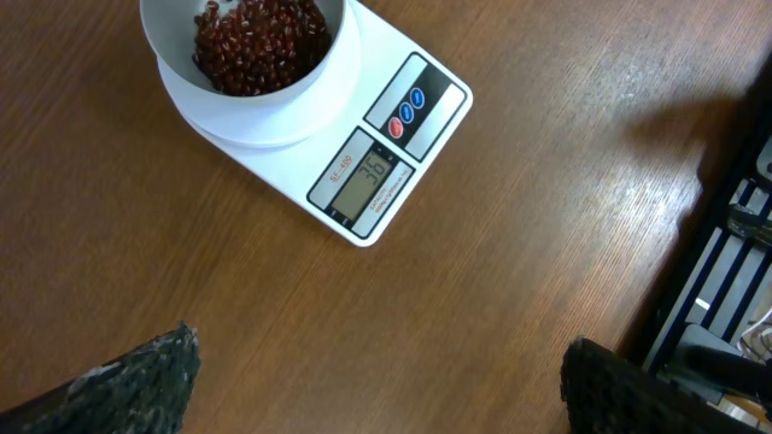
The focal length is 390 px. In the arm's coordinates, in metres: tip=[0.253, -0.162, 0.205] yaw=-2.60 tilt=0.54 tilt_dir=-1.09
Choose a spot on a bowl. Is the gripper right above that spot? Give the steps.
Bowl: at (173, 37)
Spot straight below the gripper: (374, 282)
Offset right in the image ~ -0.130 m
Offset up in the image ~ 0.160 m
Image right, in the arm's axes = (cos(yaw), sin(yaw)) = (cos(-2.60), sin(-2.60)) = (-0.857, -0.516)
Image up, in the arm's axes = (-sin(yaw), cos(yaw)) = (0.516, -0.857)
Move = offset right * image right + offset up * image up = -0.130 * (-0.857, -0.516) + 0.160 * (0.516, -0.857) = (0.194, -0.070) m
Goal = tip + move = (0.253, -0.162) + (0.194, -0.070) = (0.447, -0.232) m
Length of the move = sqrt(0.194**2 + (-0.070)**2) = 0.206 m
Lined up (within 0.02 m)? 0.206 >= 0.02, so no
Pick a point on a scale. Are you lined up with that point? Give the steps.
Scale: at (350, 156)
Spot straight below the gripper: (374, 282)
Offset right in the image ~ -0.019 m
Offset up in the image ~ 0.097 m
Image right, in the arm's axes = (cos(yaw), sin(yaw)) = (cos(-2.60), sin(-2.60)) = (-0.857, -0.516)
Image up, in the arm's axes = (-sin(yaw), cos(yaw)) = (0.516, -0.857)
Move = offset right * image right + offset up * image up = -0.019 * (-0.857, -0.516) + 0.097 * (0.516, -0.857) = (0.066, -0.073) m
Goal = tip + move = (0.253, -0.162) + (0.066, -0.073) = (0.319, -0.235) m
Length of the move = sqrt(0.066**2 + (-0.073)**2) = 0.098 m
Lined up (within 0.02 m)? 0.098 >= 0.02, so no
